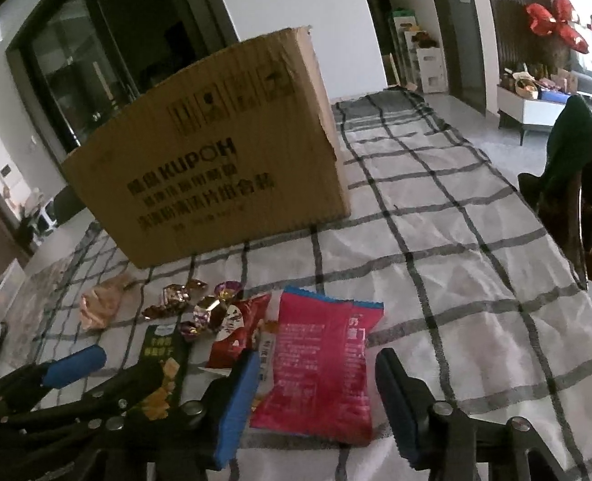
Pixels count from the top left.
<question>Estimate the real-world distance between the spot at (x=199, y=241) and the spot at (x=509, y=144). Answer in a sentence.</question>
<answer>The spot at (x=509, y=144) lies at a distance from the spot at (x=199, y=241) of about 2200 millimetres.</answer>
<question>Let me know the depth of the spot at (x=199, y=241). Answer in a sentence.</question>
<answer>From where the picture was taken, the spot at (x=199, y=241) is about 239 millimetres away.</answer>
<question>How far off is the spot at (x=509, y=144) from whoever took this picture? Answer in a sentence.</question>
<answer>By my estimate, the spot at (x=509, y=144) is 1525 millimetres from the camera.</answer>
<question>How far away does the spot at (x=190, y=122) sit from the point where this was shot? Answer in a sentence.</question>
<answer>The picture puts the spot at (x=190, y=122) at a depth of 164 millimetres.</answer>
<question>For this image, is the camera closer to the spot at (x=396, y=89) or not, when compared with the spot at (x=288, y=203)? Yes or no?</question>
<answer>No</answer>
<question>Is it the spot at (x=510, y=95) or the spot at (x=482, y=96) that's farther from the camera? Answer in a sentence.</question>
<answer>Of the spot at (x=510, y=95) and the spot at (x=482, y=96), the more distant from the viewpoint is the spot at (x=482, y=96).</answer>
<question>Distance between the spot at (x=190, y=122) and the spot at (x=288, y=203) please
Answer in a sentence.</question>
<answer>The segment joining the spot at (x=190, y=122) and the spot at (x=288, y=203) has a length of 93 millimetres.</answer>
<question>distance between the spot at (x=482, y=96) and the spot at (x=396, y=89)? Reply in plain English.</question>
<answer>Straight-line distance, the spot at (x=482, y=96) to the spot at (x=396, y=89): 2466 millimetres.</answer>
